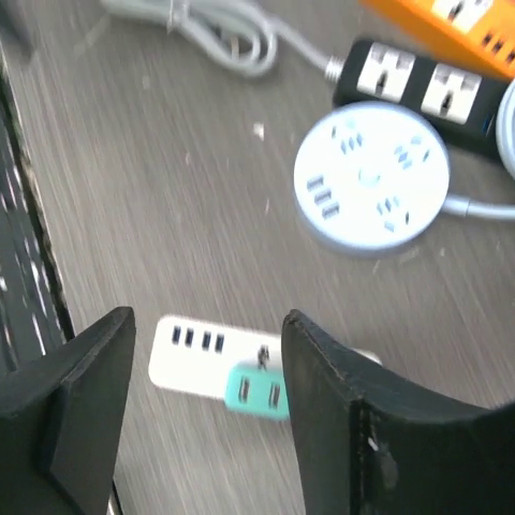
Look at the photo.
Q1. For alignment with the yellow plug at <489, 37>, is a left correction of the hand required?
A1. no

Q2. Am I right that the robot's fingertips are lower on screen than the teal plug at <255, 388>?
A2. No.

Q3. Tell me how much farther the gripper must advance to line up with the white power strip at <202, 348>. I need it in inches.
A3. 3.2 in in the pointing direction.

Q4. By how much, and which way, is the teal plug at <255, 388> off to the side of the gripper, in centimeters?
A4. About 2.8 cm to the right, I think.

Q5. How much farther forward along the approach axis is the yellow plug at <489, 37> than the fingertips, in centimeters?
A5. Around 26.4 cm to go.

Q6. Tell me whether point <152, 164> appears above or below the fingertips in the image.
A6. Point <152, 164> appears above the fingertips in the image.

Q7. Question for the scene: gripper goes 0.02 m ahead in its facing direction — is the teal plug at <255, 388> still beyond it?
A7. yes

